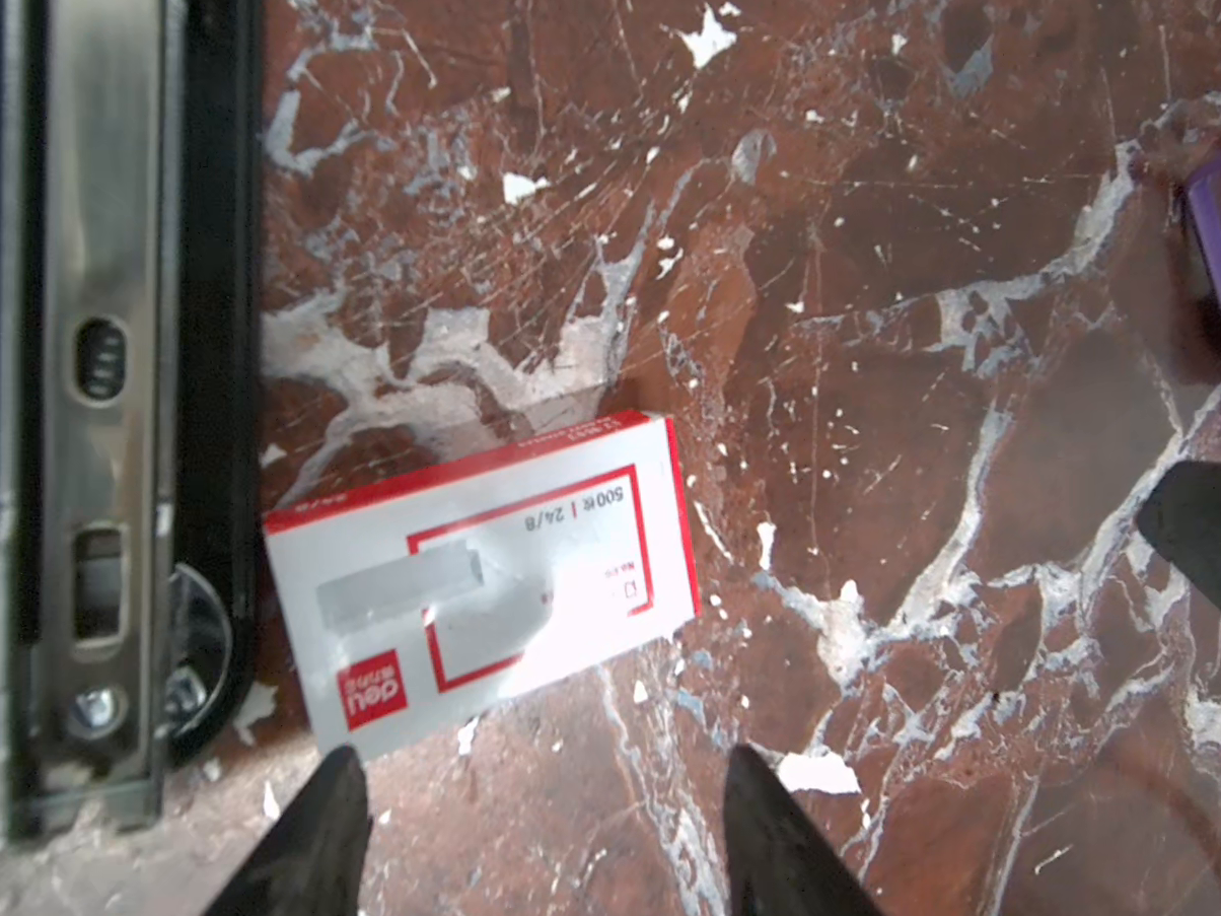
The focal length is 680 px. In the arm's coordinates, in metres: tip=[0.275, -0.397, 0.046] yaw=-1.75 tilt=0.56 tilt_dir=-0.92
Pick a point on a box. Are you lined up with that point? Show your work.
Box: pixel (488, 572)
Going straight down, the gripper lands at: (475, 702)
Offset right in the image ≈ 0.002 m
Offset up in the image ≈ 0.022 m
Image right, in the arm's axes = (cos(yaw), sin(yaw)) = (cos(-1.75), sin(-1.75)) = (-0.178, -0.984)
Image up, in the arm's axes = (-sin(yaw), cos(yaw)) = (0.984, -0.178)
Move = offset right * image right + offset up * image up = 0.002 * (-0.178, -0.984) + 0.022 * (0.984, -0.178) = (0.021, -0.006) m
Goal = tip + move = (0.275, -0.397) + (0.021, -0.006) = (0.296, -0.403) m
Distance to move = sqrt(0.021^2 + (-0.006)^2) = 0.022 m
Lined up (within 0.02 m)? 0.022 >= 0.02, so no
